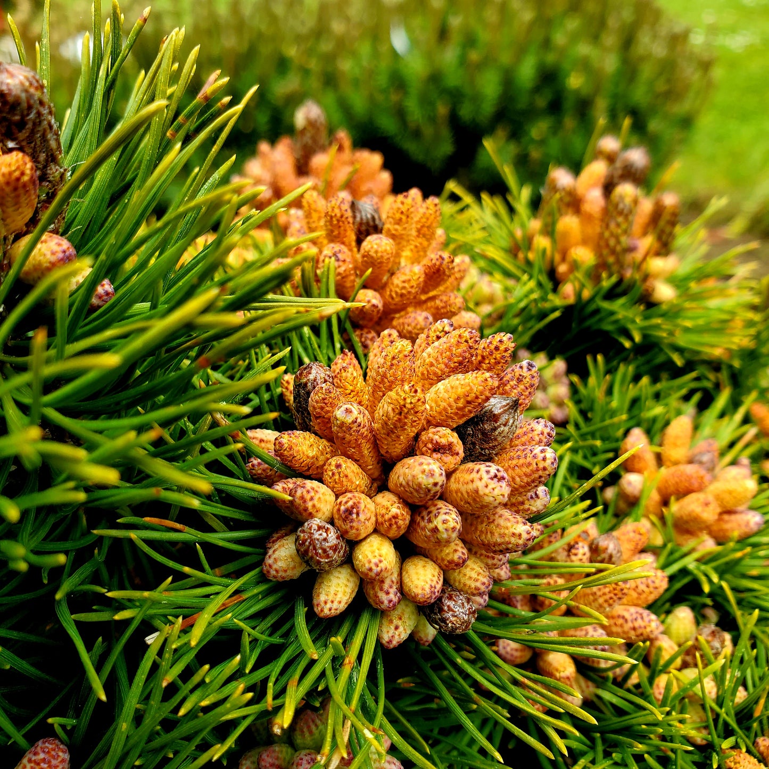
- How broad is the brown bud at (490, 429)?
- roughly 0.005 m
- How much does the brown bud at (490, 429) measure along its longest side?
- Maybe 0.010 m.
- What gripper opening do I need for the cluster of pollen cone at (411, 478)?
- Close to 0.039 m.
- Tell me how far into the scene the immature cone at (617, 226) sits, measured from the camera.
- It's about 0.173 m away.
